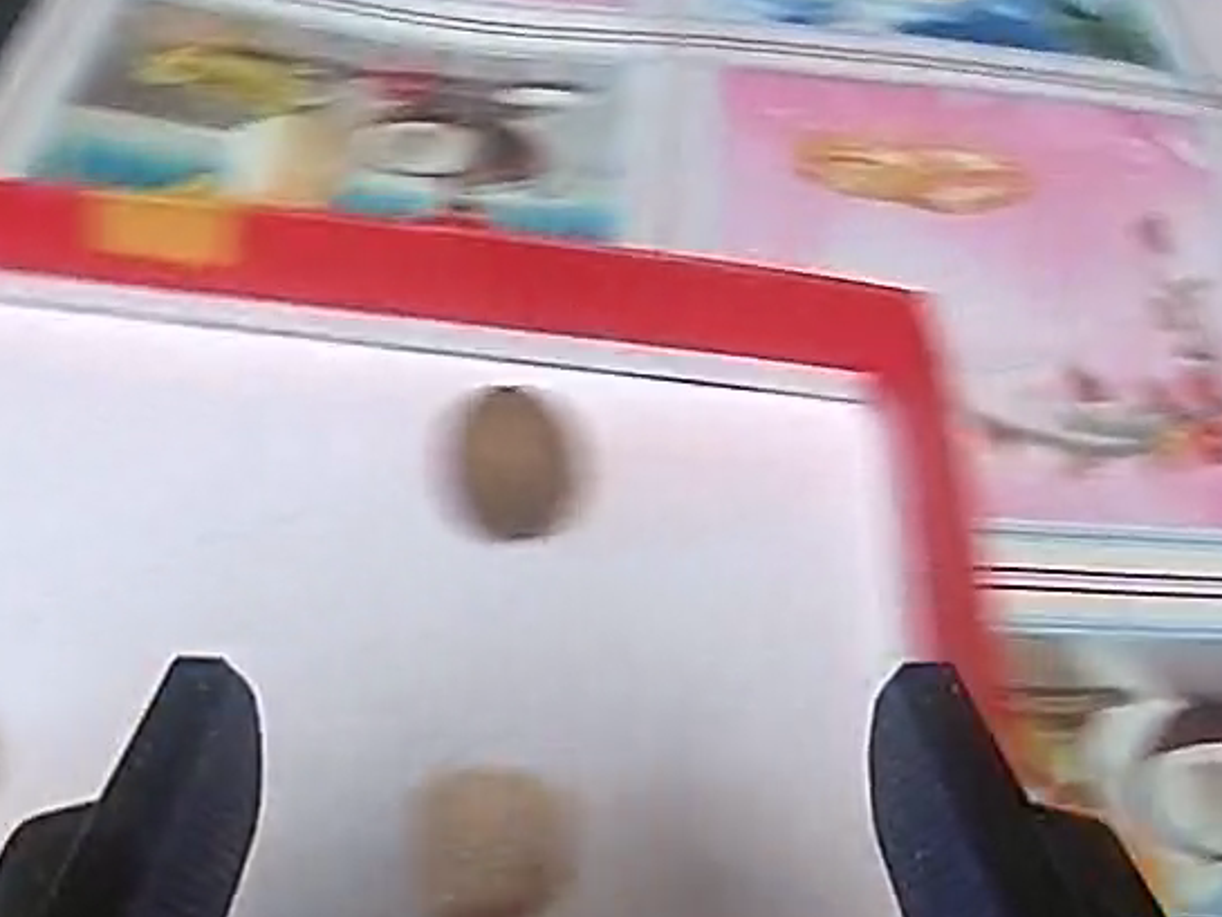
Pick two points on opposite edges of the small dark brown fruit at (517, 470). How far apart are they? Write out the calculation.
Real size ≈ 2.4 cm
Opposite edges: (517, 386), (517, 539)
Apparent size = 539 − 386 = 153 px
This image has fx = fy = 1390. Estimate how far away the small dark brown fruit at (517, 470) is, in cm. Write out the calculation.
Depth = focal length × real size / apparent size = 1390 × 2.4 / 153 = 21.8 cm
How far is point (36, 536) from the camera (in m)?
0.211
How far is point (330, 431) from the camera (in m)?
0.233
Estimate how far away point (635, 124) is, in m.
0.311
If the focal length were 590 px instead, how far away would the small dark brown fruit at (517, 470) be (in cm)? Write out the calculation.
Depth = focal length × real size / apparent size = 590 × 2.4 / 153 = 9.3 cm
